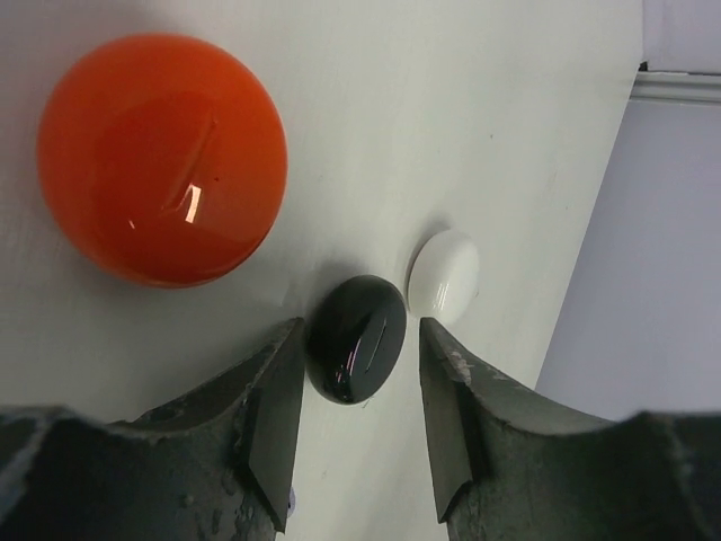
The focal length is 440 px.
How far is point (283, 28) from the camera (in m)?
0.11
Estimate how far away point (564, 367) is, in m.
0.68
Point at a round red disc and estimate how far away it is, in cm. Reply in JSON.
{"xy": [163, 160], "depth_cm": 7.5}
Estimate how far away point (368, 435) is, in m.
0.22
